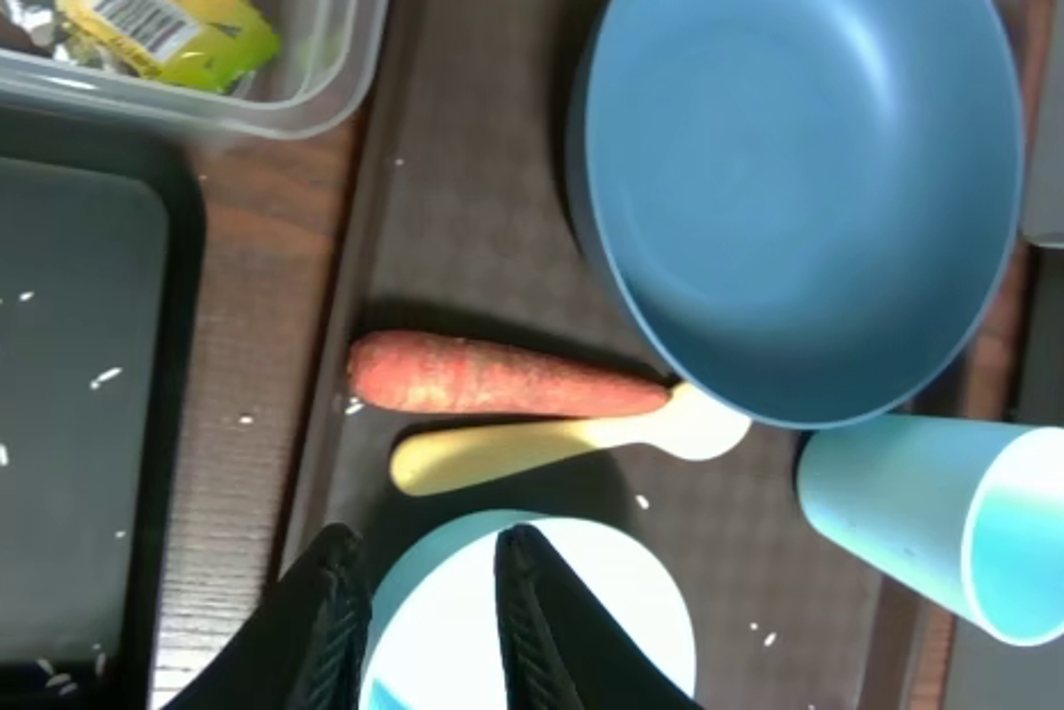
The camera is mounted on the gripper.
**Question:** Does the width of the carrot at (414, 370) exceed 1 cm?
**Answer:** yes

**Question:** If you measured straight from the carrot at (414, 370) to the light blue cup at (969, 503) with a ruler, what would you get (centimetres)?
**Answer:** about 18.9 cm

